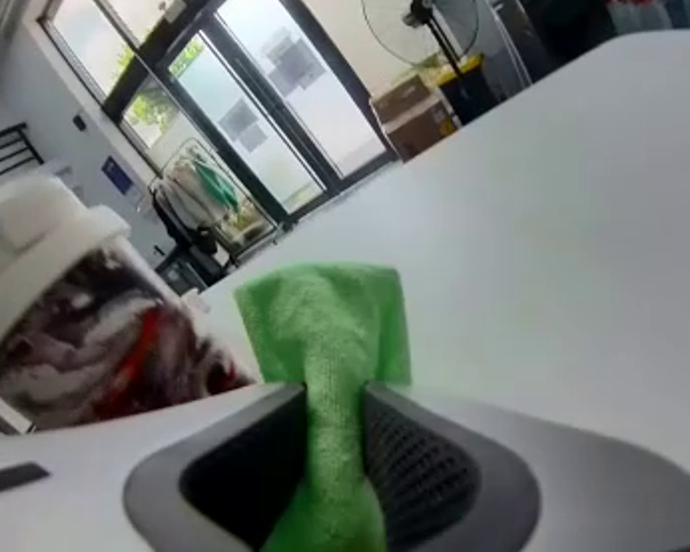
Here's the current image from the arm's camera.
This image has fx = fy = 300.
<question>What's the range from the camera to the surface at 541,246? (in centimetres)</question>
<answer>20.6</answer>
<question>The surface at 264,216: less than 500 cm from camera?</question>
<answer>yep</answer>
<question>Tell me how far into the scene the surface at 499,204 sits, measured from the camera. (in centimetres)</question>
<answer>27.1</answer>
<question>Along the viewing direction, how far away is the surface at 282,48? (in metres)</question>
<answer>2.356</answer>
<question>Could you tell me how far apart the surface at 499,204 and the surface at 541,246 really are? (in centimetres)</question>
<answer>8.1</answer>
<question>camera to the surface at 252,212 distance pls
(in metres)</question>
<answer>3.569</answer>
